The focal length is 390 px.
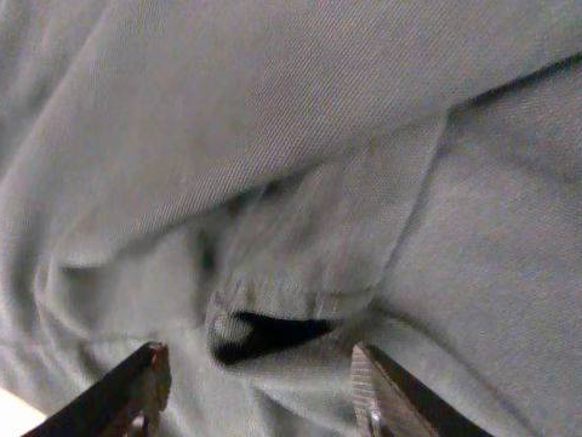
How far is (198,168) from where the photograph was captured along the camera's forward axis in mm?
144

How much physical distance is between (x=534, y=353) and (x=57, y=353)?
235 mm

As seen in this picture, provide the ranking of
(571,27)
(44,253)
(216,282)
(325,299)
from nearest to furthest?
(571,27), (325,299), (216,282), (44,253)

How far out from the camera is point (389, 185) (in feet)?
0.393

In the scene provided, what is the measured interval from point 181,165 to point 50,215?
0.095m

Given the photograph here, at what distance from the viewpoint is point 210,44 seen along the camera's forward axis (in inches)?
5.28

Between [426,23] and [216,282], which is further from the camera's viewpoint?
[216,282]

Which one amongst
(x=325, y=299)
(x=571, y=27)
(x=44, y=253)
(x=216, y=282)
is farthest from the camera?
(x=44, y=253)

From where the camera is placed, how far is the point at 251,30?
12.7 centimetres

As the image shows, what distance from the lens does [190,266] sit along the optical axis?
6.37 inches

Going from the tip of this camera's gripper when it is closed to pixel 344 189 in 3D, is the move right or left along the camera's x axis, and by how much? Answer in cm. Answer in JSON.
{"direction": "right", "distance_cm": 2.4}

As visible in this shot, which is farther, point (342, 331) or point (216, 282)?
point (216, 282)

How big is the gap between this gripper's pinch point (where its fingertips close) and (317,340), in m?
0.042

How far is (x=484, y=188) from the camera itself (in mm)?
112

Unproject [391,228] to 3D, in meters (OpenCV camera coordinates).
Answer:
(0.030, 0.003, 0.124)

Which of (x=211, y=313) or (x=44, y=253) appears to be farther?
(x=44, y=253)

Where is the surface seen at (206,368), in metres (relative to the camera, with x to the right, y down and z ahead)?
(-0.038, 0.066, 0.172)

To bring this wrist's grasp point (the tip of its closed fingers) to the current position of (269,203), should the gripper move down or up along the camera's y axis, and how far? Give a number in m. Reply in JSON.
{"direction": "up", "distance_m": 0.040}

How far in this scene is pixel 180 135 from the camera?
0.147 meters

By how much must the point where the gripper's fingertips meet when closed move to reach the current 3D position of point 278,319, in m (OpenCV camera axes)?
(0.003, 0.000, 0.040)

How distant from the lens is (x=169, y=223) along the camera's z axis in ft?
0.514

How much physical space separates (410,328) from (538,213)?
4.9 centimetres

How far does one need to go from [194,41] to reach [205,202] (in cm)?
5.7

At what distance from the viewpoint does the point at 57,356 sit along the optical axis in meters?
0.222

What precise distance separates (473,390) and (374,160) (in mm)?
78

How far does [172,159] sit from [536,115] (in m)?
0.118

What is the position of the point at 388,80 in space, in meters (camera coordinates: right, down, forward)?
(0.026, -0.038, 0.110)
